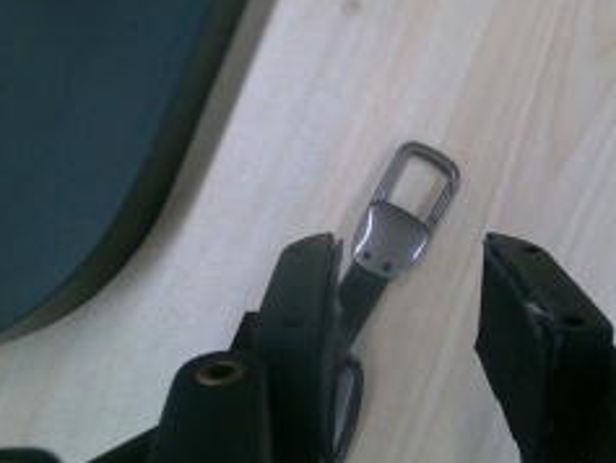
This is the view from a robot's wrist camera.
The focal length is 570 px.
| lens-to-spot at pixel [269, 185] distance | 17.7 cm. |
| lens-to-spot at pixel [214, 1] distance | 15.3 cm. |
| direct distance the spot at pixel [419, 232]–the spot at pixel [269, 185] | 4.9 cm. |
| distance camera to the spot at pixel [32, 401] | 17.4 cm. |
